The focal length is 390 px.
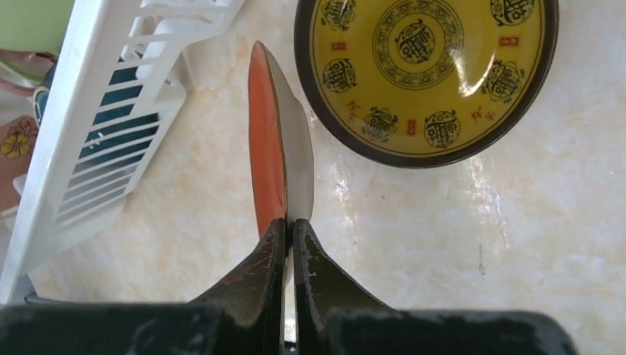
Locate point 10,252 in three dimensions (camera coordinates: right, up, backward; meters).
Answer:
(-0.248, -0.061, -0.313)

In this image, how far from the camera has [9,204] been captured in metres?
0.389

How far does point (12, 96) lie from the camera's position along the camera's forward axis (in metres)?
0.422

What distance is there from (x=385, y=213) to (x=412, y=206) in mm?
22

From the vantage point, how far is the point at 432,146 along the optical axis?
248mm

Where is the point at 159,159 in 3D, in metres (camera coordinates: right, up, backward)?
(-0.161, 0.019, -0.409)

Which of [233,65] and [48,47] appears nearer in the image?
[233,65]

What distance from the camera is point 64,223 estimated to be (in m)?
0.355

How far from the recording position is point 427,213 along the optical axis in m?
0.274

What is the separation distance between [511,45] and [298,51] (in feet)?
0.432

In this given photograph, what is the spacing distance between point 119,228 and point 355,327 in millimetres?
531

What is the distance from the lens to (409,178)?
271mm

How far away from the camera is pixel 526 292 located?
0.256 m

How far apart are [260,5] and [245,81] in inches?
2.35

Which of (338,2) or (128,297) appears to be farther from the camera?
(128,297)

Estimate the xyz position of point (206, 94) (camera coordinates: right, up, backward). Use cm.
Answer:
(-9.4, 7.4, -34.4)

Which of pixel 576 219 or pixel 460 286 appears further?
pixel 460 286

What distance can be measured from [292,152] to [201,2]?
0.480ft

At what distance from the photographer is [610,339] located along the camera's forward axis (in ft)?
0.785

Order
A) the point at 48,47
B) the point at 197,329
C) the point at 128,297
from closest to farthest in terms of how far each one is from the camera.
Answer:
the point at 197,329, the point at 48,47, the point at 128,297

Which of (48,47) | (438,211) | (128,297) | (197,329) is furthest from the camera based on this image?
(128,297)

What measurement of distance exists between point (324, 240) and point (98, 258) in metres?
0.398

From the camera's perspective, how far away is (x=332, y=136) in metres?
0.292
